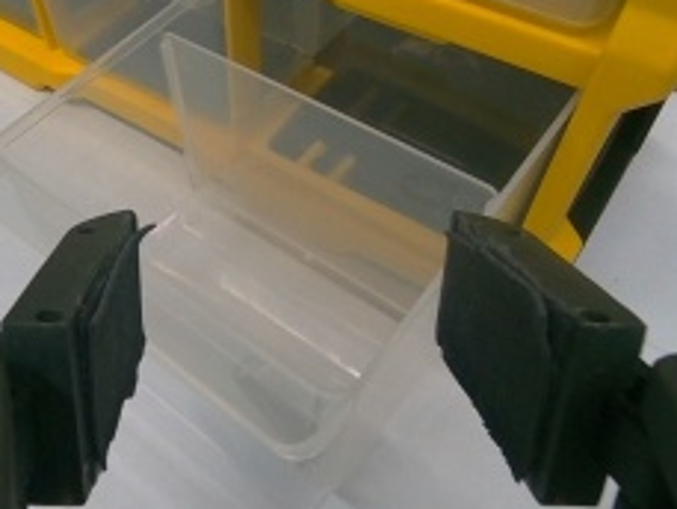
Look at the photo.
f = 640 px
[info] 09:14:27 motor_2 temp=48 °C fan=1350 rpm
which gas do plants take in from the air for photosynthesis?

carbon dioxide

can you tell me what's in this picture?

a black two-fingered gripper is open over a clear plastic drawer pulled out of a yellow-framed storage unit on a pale surface.

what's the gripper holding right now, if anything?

nothing, it looks empty

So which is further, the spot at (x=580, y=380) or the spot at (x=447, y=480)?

spot at (x=447, y=480)

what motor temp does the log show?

48 °C

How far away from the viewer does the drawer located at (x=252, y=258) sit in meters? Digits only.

0.268

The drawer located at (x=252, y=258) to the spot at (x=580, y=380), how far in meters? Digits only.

0.199

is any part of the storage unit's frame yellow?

yes, the frame is yellow.

